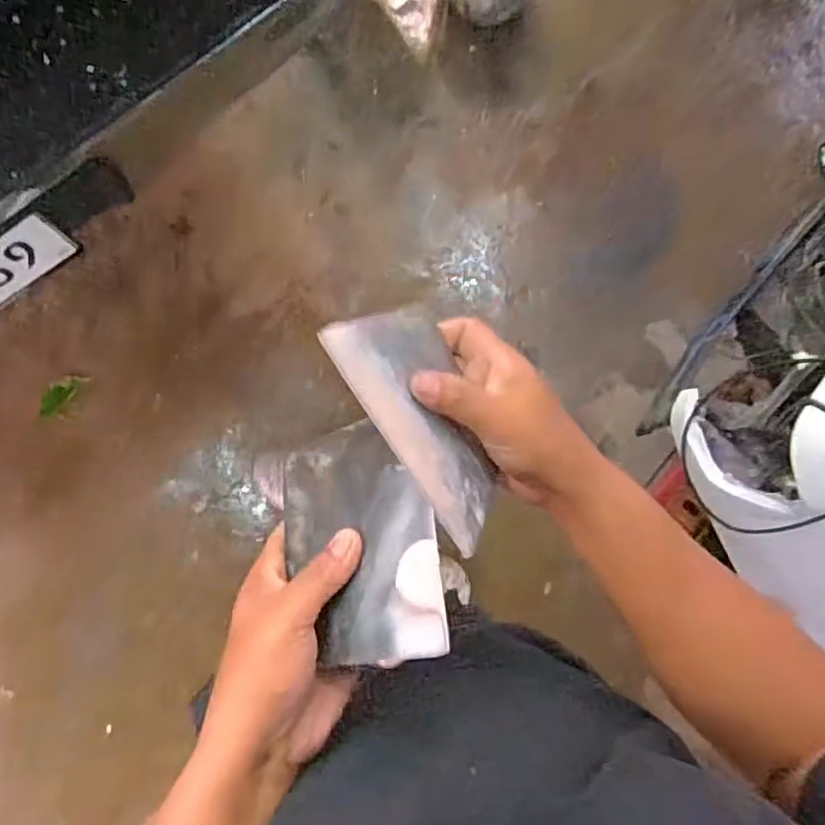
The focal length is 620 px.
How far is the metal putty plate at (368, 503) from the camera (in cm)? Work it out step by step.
Edges: (348, 425), (378, 667)
True span ≈ 13.8 cm
Span in pixels = √((378 − 348)² + (667 − 425)²) = 244 px
Distance from the camera = focal length × true span / span in pixels = 620 × 13.8 / 244 = 35.1 cm
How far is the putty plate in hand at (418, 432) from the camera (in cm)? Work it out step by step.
Edges: (323, 327), (474, 554)
True span ≈ 16.2 cm
Span in pixels = √((474 − 323)² + (554 − 327)²) = 273 px
Distance from the camera = focal length × true span / span in pixels = 620 × 16.2 / 273 = 36.8 cm
